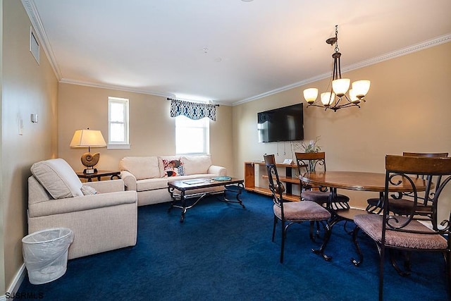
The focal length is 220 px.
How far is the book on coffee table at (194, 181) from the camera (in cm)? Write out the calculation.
Edges: (183, 183), (205, 180)
True span ≈ 39.0 cm
Span in the image = √((205 - 183)² + (183 - 180)²) = 22 px
Distance = focal length · true span / span in the image = 220 · 39.0 / 22 = 390.0 cm
